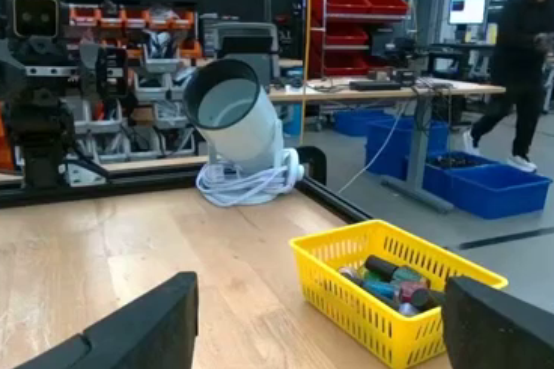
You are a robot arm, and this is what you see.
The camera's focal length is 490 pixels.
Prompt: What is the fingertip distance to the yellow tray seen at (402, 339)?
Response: 0.26 meters.

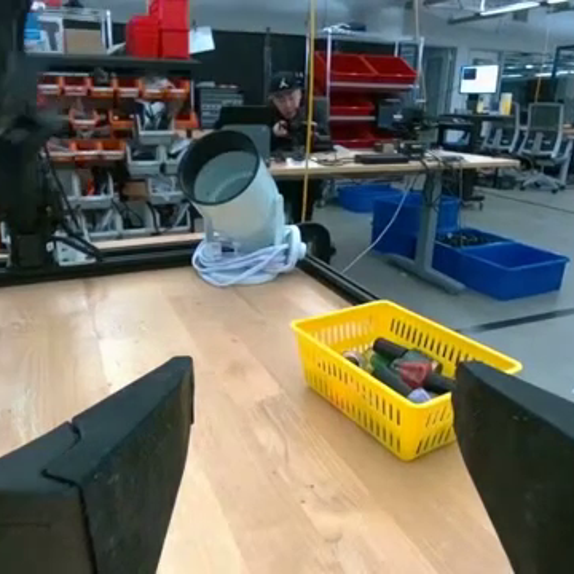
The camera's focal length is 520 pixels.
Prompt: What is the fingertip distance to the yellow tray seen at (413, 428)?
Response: 0.26 meters.

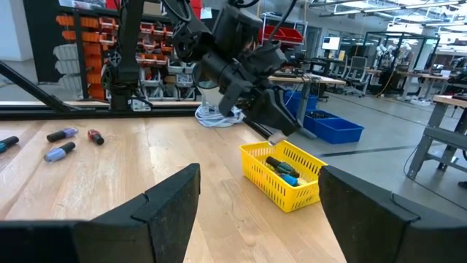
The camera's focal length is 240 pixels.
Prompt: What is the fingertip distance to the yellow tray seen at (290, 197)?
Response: 0.26 meters.

